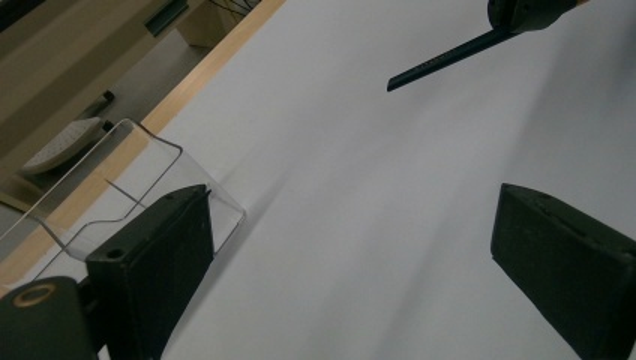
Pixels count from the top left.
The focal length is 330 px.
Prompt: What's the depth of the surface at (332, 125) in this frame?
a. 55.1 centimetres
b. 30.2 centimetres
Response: b.

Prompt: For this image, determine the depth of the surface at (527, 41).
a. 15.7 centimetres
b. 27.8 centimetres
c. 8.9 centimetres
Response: b.

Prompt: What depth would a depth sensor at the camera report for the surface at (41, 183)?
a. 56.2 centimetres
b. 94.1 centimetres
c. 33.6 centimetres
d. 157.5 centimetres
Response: d.

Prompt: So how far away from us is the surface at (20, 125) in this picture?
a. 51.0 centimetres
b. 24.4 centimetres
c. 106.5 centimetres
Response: c.

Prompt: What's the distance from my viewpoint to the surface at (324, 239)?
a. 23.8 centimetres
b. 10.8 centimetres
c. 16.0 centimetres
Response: a.

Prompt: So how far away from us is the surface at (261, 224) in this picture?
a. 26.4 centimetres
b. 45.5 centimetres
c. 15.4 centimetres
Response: a.

